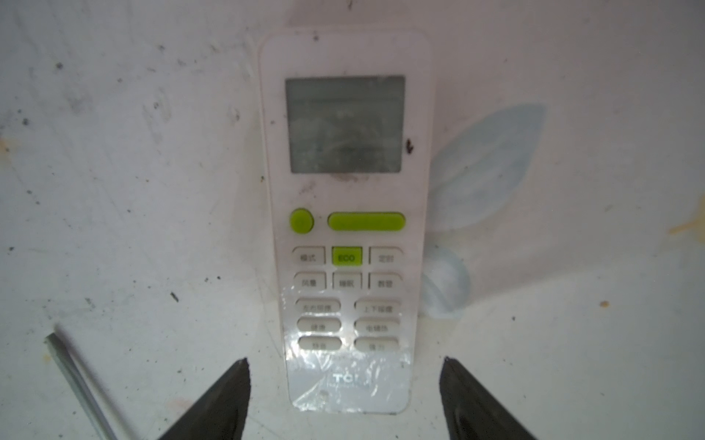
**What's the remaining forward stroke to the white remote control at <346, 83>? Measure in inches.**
About 1.1 inches.

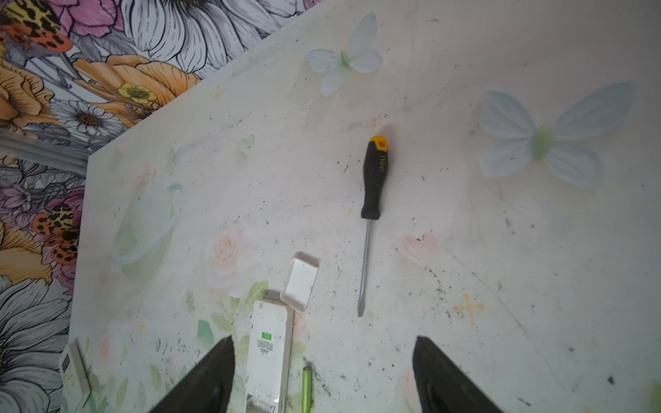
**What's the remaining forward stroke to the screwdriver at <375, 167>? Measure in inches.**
About 7.3 inches.

